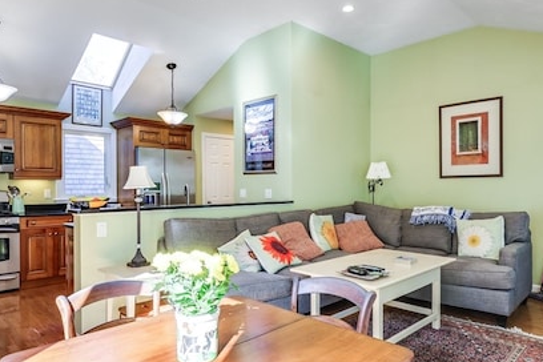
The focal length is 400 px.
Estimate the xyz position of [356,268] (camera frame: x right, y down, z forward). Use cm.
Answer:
(63, 65, 293)

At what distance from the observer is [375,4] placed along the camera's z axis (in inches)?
162

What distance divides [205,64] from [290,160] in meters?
2.08

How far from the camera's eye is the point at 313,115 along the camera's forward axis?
482 cm

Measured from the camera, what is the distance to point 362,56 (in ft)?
18.1

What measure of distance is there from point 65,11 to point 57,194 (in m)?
2.65

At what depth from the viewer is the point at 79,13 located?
4.37m

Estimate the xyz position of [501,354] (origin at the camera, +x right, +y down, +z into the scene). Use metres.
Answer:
(1.64, 1.24, 2.73)

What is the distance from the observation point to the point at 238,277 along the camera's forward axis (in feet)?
10.7

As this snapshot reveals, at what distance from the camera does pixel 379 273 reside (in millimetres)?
2781

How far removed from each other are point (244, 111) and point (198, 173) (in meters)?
1.70

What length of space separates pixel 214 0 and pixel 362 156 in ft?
8.94

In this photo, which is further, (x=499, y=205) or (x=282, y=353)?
(x=499, y=205)

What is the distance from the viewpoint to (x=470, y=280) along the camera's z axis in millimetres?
3426

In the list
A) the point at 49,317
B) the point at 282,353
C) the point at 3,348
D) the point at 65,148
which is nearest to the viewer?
the point at 282,353

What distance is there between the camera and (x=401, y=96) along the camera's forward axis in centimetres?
530

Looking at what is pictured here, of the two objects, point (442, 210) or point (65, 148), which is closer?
point (442, 210)

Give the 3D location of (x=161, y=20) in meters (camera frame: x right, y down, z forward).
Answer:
(-1.24, -1.83, 4.71)

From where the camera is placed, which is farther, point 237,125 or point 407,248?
point 237,125

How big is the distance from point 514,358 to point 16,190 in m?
5.85

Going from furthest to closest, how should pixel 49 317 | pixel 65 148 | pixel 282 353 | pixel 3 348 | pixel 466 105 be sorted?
pixel 65 148
pixel 466 105
pixel 49 317
pixel 3 348
pixel 282 353

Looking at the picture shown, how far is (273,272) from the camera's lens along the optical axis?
11.2 feet

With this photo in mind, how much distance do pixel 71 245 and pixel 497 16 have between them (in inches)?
181
